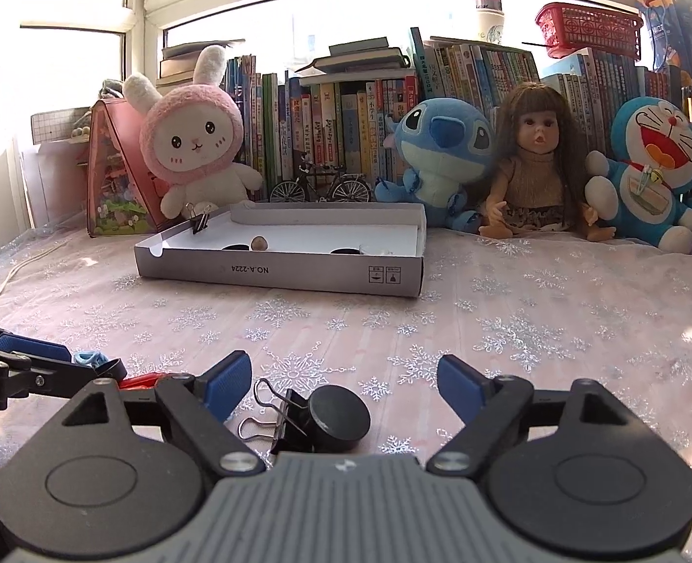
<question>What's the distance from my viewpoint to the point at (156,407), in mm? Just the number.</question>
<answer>80</answer>
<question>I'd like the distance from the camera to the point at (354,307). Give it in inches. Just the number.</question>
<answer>11.5</answer>
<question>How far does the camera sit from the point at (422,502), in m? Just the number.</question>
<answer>0.048</answer>
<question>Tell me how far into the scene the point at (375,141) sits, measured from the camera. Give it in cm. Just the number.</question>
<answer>60.9</answer>
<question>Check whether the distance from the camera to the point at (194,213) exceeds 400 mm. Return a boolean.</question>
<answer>True</answer>
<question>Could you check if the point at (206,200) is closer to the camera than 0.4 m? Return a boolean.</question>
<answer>False</answer>
